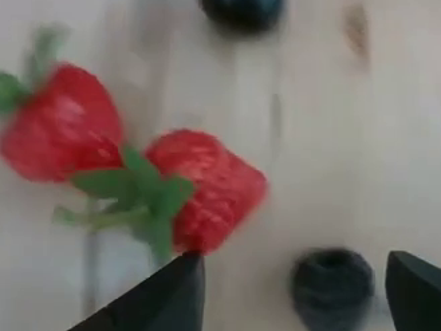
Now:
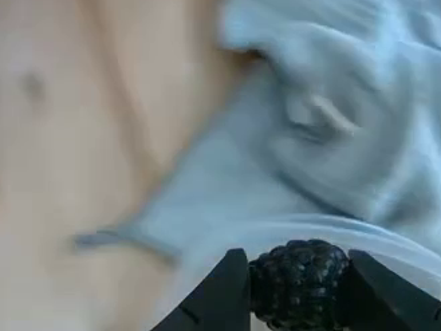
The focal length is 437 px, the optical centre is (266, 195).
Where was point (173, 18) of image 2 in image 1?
out of view
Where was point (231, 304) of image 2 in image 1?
on the gripper
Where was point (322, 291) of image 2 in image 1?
moved
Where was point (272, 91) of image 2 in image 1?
out of view
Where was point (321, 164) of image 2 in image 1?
out of view
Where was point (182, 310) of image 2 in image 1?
on the gripper
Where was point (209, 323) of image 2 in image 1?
on the gripper
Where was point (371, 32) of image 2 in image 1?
out of view
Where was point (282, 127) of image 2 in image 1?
out of view
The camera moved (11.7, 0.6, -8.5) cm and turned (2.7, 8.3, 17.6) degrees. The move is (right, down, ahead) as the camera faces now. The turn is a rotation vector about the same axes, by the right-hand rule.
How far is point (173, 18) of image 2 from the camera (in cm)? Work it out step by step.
In image 1: out of view, so can't triangulate
Estimated depth ≈ 25.6 cm
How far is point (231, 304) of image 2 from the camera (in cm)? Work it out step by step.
In image 1: it moves with the camera, so can't triangulate
Estimated depth ≈ 7.4 cm
